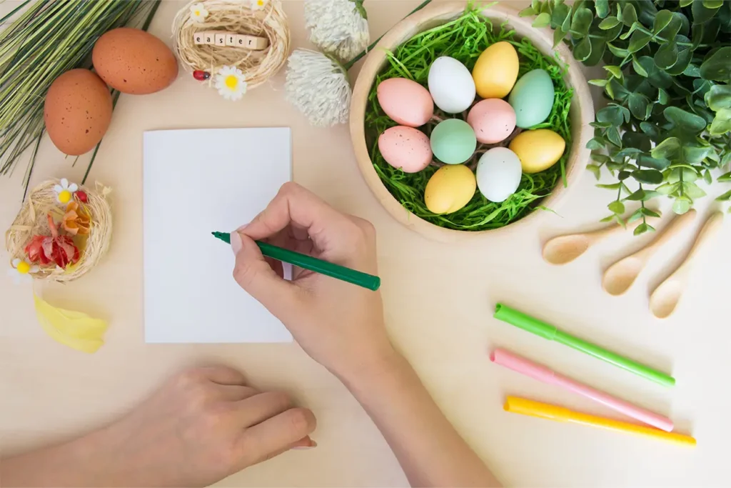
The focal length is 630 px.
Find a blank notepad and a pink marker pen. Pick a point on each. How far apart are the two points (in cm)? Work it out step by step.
Blank notepad: pixel (187, 223), depth: about 46.0 cm
Pink marker pen: pixel (577, 389), depth: about 44.8 cm
Difference across the image: about 30.5 cm
Depth difference = 46.0 - 44.8 = 1.2 cm
Straight-line distance = sqrt(difference across the image^2 + depth difference^2) = sqrt(30.5^2 + 1.2^2) = 30.5 cm
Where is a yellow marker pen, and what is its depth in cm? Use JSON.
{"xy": [590, 420], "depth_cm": 44.8}
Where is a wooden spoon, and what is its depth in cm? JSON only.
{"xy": [680, 274], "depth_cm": 45.0}
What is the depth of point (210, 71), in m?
0.435
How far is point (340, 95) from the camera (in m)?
0.426
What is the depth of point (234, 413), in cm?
44.2
